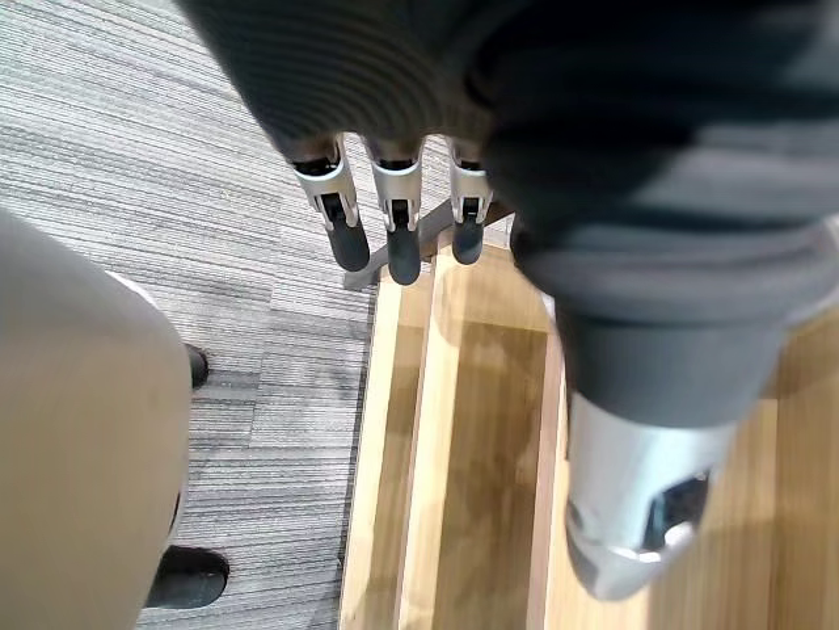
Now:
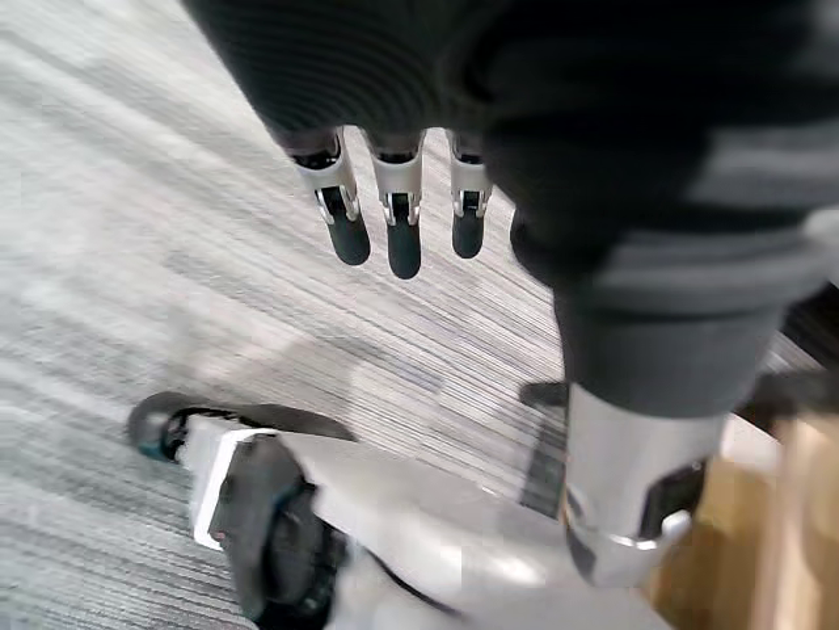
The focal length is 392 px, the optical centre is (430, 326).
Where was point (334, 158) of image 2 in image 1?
on the gripper
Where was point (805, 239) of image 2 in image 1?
on the gripper
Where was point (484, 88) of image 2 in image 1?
on the gripper
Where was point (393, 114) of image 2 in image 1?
on the gripper
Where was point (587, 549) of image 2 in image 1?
on the gripper
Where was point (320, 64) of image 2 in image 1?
on the gripper
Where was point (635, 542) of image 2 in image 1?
on the gripper
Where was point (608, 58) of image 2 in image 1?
on the gripper
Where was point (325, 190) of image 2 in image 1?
on the gripper
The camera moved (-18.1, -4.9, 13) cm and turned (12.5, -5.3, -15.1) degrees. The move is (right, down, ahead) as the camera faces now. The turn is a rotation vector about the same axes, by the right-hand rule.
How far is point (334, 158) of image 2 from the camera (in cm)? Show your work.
In image 1: it moves with the camera, so can't triangulate
Depth ≈ 12.3 cm
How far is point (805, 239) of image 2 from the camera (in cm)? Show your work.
In image 1: it moves with the camera, so can't triangulate
Depth ≈ 4.1 cm
